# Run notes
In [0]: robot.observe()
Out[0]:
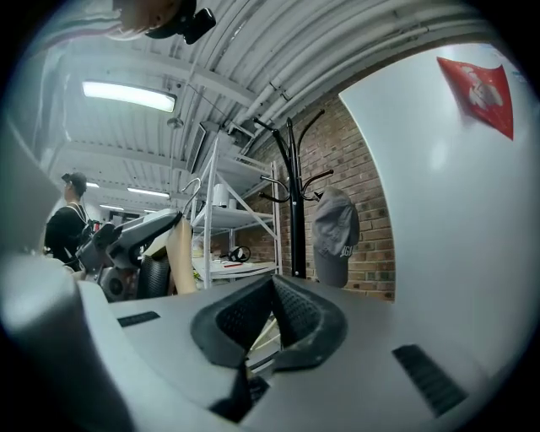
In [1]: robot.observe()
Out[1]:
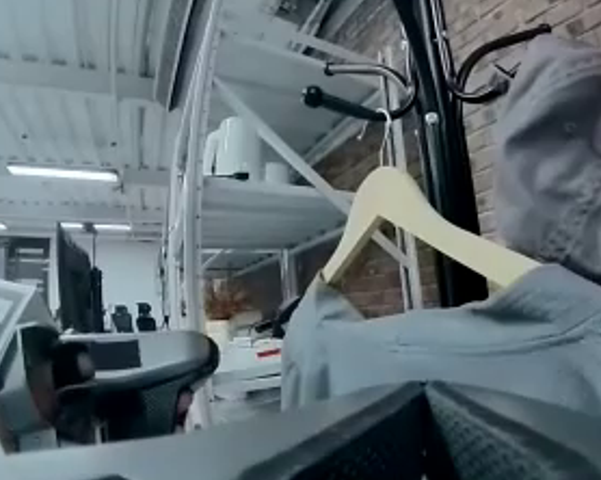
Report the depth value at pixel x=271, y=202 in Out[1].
95.3 centimetres.
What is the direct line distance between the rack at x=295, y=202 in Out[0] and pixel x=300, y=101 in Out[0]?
133.9 centimetres.
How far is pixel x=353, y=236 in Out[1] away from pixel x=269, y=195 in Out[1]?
57.0 centimetres.
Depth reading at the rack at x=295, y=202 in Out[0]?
45.9 centimetres.
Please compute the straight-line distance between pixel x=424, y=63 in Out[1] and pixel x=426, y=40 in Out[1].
3.0 centimetres.
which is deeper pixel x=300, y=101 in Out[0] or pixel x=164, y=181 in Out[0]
Pixel x=164, y=181 in Out[0].
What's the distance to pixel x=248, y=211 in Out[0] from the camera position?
99.0 centimetres.
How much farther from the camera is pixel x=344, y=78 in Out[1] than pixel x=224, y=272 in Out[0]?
27.6 centimetres.
